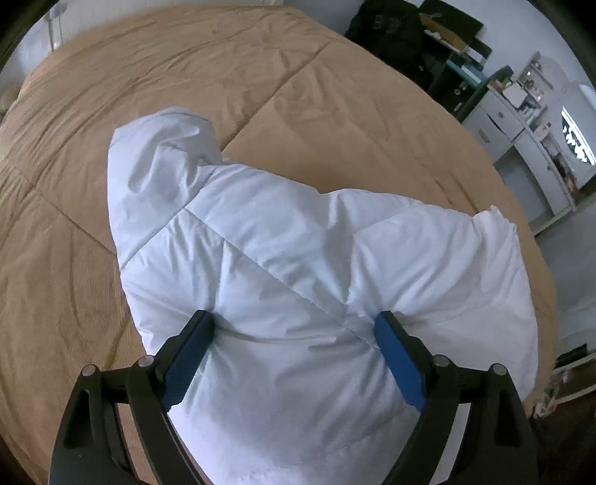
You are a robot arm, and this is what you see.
Operator: In this picture, how far from the camera is the tan bed at (335,123)?
Robot: 27.2 cm.
Operator: Please give distance of the tan bed at (335,123) from the surface at (240,321).
Robot: 27.7 cm.
Operator: Checking: how far is the white puffy jacket at (298,261) from my camera right now?
Robot: 10.7 cm.
Operator: How far off is the surface at (362,302) from whoever took this picture?
Robot: 10.8 cm.
